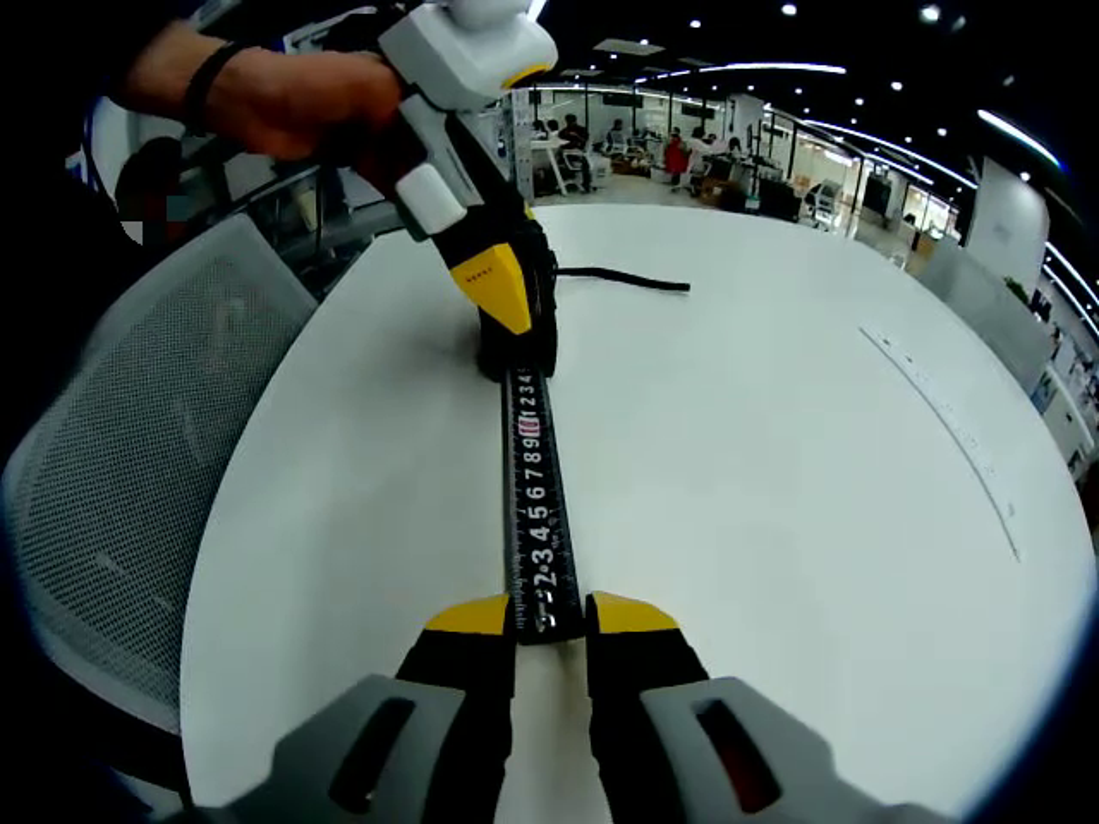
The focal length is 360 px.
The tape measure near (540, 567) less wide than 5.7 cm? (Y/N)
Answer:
Y
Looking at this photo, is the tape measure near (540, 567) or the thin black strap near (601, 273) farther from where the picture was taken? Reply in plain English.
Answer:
the thin black strap
